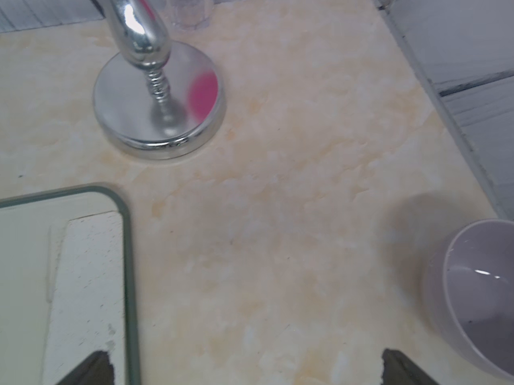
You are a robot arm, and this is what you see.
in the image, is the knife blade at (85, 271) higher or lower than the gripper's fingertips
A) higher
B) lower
A
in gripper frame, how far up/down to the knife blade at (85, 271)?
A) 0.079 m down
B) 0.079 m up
A
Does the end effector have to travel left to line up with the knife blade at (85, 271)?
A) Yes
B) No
A
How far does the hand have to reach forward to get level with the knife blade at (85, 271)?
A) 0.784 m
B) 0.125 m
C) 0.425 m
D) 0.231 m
B
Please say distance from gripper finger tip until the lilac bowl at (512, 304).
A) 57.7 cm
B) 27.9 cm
B
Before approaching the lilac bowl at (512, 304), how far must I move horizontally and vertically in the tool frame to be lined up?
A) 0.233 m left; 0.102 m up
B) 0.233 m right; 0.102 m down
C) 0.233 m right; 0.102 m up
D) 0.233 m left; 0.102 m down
B
